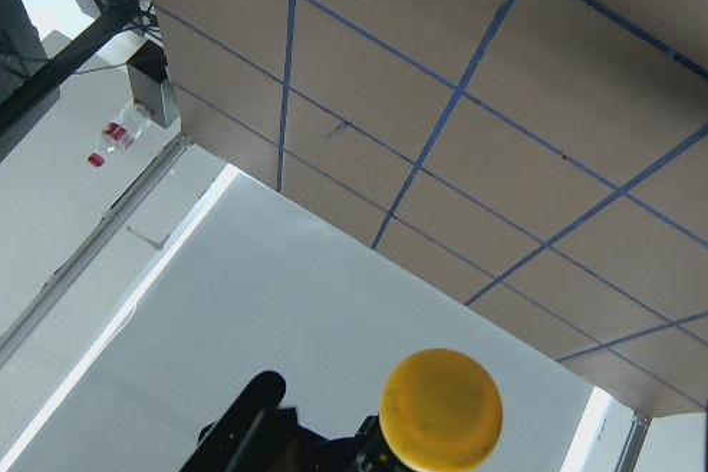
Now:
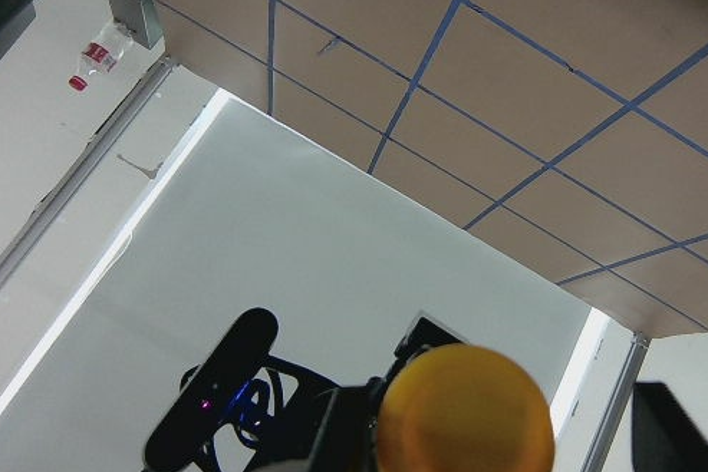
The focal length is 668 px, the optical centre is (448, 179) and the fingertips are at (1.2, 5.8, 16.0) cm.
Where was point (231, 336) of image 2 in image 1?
[244, 395]
